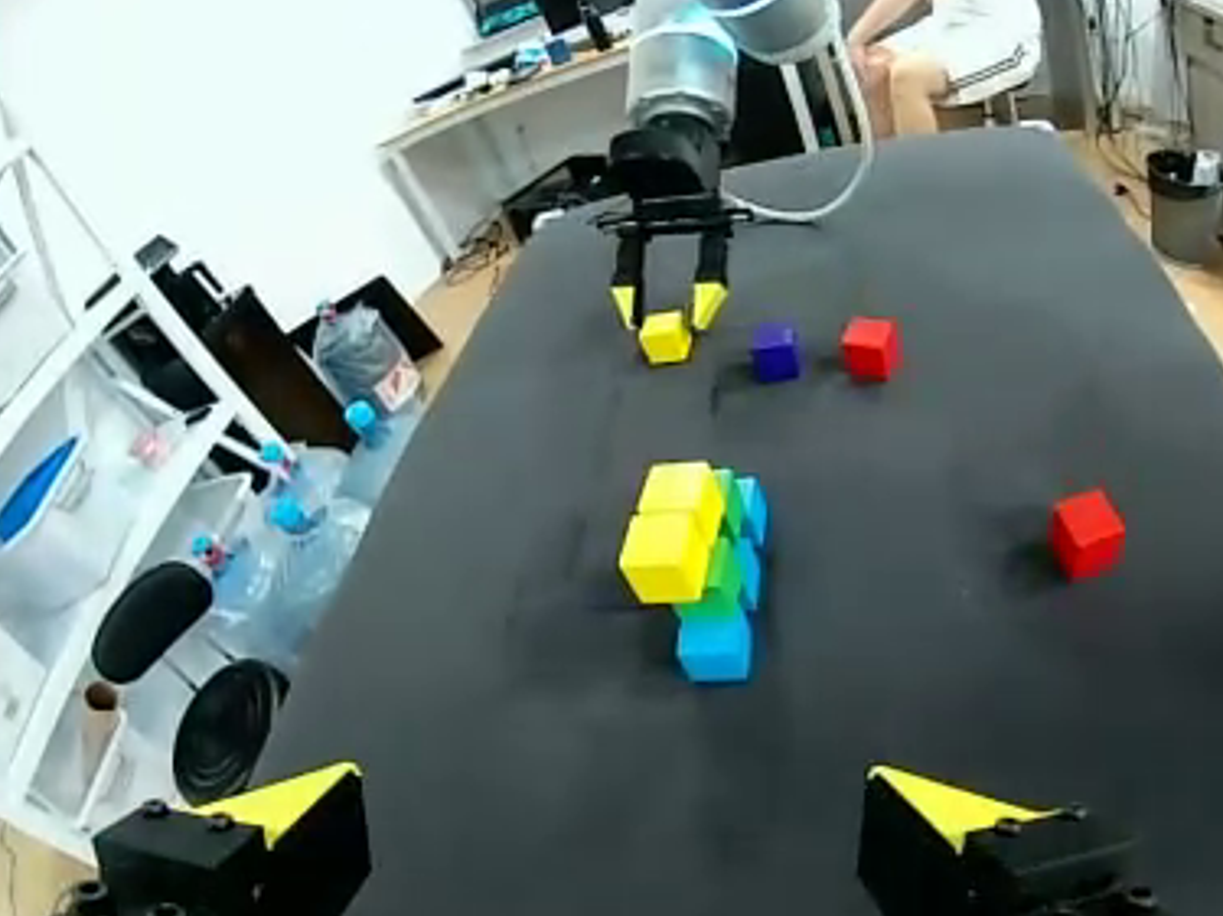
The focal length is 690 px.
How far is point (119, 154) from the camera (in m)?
1.563
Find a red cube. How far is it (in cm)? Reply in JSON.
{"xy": [1087, 536], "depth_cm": 27.8}
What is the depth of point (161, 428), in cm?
148.9
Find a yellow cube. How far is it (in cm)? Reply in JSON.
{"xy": [660, 552], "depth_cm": 30.5}
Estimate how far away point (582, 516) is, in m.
0.473
